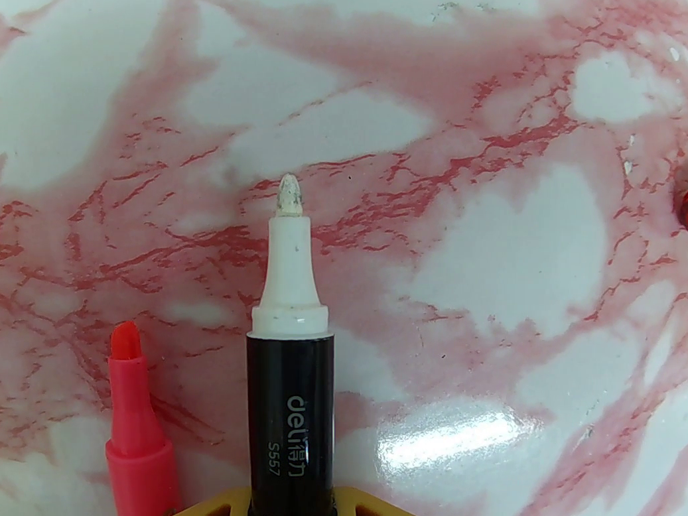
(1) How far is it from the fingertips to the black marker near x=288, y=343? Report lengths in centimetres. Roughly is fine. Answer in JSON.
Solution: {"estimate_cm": 4}
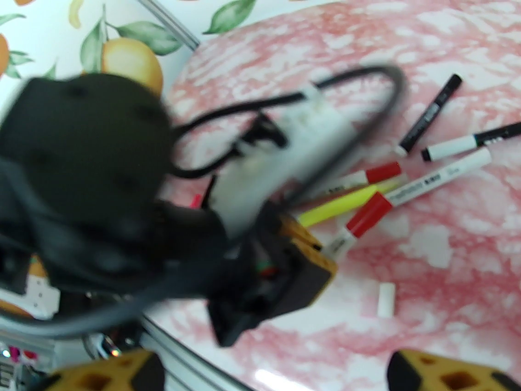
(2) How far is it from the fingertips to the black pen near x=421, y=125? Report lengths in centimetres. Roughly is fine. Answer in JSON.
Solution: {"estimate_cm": 31}
